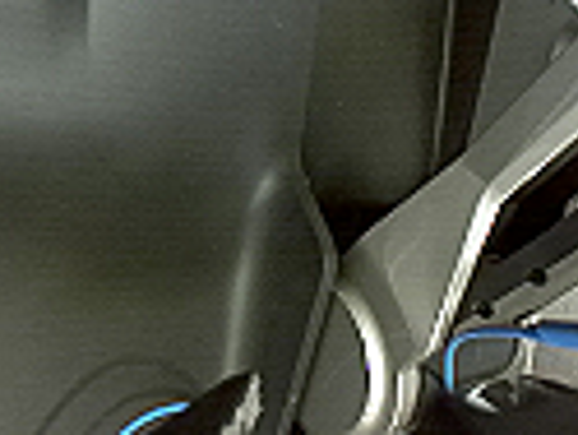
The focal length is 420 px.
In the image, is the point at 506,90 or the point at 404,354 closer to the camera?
the point at 404,354

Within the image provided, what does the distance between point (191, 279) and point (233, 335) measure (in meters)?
0.049

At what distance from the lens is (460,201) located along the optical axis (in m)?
0.212

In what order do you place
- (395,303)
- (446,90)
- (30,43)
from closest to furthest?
(30,43) < (395,303) < (446,90)

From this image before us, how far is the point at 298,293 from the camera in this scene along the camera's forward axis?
247mm

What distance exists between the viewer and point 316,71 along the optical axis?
0.286 metres

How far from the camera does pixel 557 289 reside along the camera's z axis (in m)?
0.200

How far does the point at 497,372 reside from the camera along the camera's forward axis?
313 mm

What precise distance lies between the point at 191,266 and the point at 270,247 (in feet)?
0.155

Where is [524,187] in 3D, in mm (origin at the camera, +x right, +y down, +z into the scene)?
(120, -15, 206)

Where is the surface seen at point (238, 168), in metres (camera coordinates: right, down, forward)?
(-0.029, -0.028, 0.239)

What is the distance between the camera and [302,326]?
24.8cm

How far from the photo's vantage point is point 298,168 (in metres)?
0.257

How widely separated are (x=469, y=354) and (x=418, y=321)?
91 mm

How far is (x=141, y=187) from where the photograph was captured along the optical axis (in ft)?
0.692

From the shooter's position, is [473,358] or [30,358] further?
[473,358]

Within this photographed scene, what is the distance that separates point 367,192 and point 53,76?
0.236 m

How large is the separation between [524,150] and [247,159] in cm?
14.4

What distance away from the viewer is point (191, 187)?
8.91 inches

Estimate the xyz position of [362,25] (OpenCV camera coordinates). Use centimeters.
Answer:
(5.3, -13.7, 29.6)

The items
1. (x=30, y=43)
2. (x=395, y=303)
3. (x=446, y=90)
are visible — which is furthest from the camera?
(x=446, y=90)

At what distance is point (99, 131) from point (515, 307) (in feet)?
0.723

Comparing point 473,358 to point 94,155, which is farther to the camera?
point 473,358
